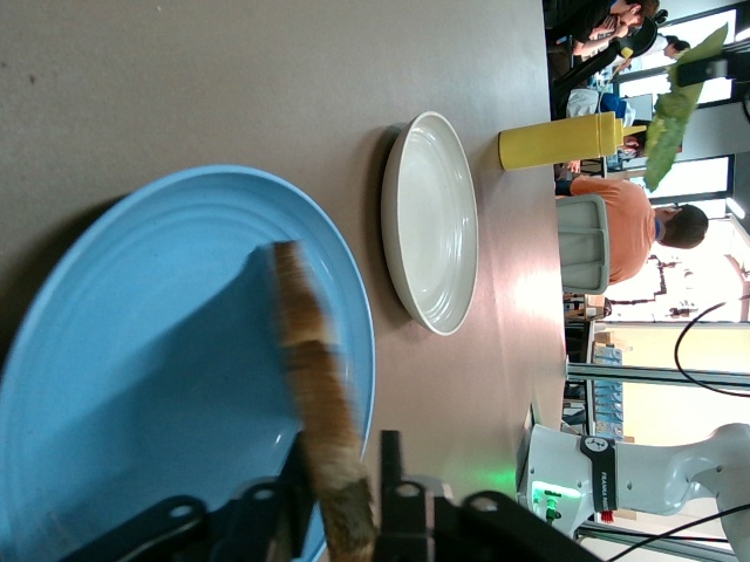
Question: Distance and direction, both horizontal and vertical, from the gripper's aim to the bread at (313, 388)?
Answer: left 1.0 centimeters / up 3.1 centimeters

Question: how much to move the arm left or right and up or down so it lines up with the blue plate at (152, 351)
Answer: left 7.8 centimeters / up 3.5 centimeters

